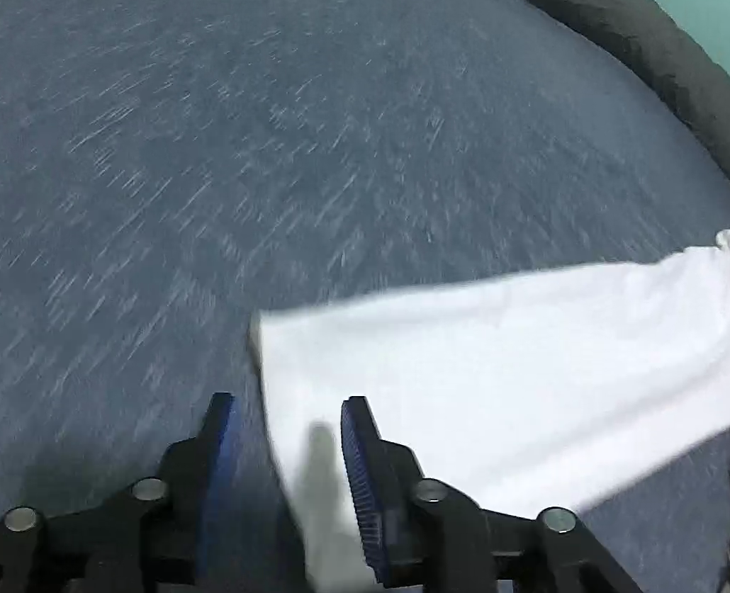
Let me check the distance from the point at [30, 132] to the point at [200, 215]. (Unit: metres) 0.111 metres
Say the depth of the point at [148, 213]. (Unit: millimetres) 167 millimetres
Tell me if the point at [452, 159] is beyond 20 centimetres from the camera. yes
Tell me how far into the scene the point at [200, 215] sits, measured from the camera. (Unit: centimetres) 17.7 centimetres
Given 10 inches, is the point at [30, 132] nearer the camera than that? yes
